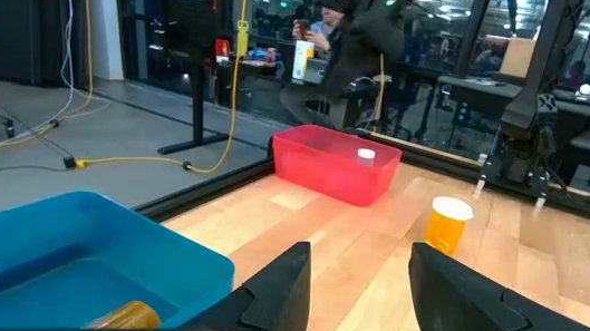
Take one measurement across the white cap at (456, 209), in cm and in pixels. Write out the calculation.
Physical size ~ 4.8 cm
Edge pixels: (433, 201), (473, 215)
Size in the image = sqrt((473 - 433)**2 + (215 - 201)**2) = 42 px
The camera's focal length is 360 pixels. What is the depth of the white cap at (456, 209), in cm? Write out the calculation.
Depth = focal length * physical size / size in the image = 360 * 4.8 / 42 = 41.1 cm
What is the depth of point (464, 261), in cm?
44.9
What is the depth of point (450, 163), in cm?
77.5
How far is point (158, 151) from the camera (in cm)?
280.0
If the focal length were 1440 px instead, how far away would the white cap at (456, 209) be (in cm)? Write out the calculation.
Depth = focal length * physical size / size in the image = 1440 * 4.8 / 42 = 164.6 cm
